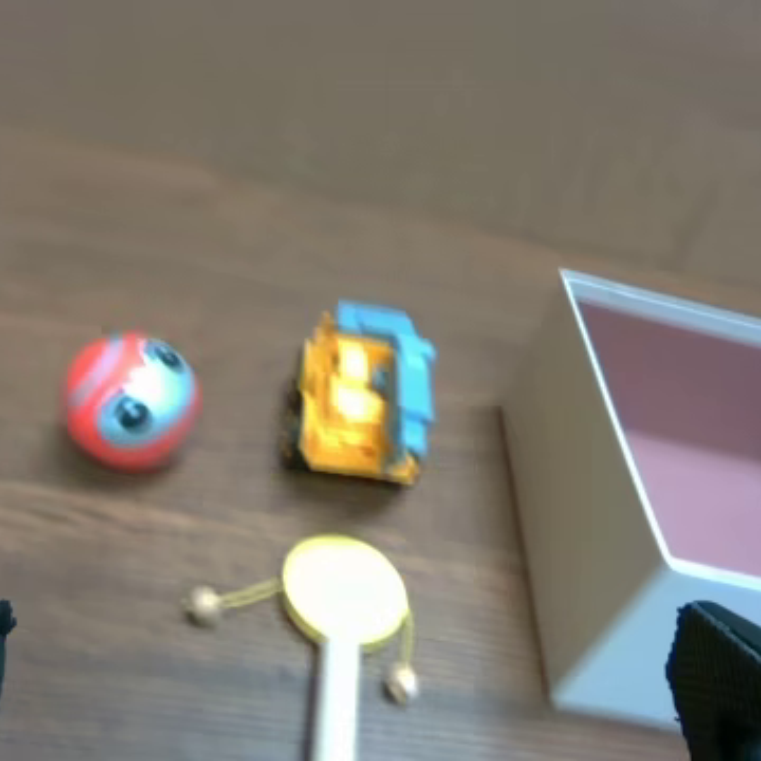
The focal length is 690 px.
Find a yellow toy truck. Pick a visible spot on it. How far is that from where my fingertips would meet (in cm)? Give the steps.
Where the fingertips would meet: pixel (334, 625), depth ≈ 9.5 cm
Yellow toy truck: pixel (360, 415), depth ≈ 29.8 cm
Forward = object depth − fingertip depth = 29.8 − 9.5 = 20.3 cm
Right of the fingertips ≈ 0.9 cm
Down from the fingertips ≈ -1.9 cm
Distance = √(forward² + right² + down²) = √(20.3² + 0.9² + (-1.9)²) = 20.4 cm
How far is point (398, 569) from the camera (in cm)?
30.6
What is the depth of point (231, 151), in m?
0.58
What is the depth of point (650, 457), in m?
0.41
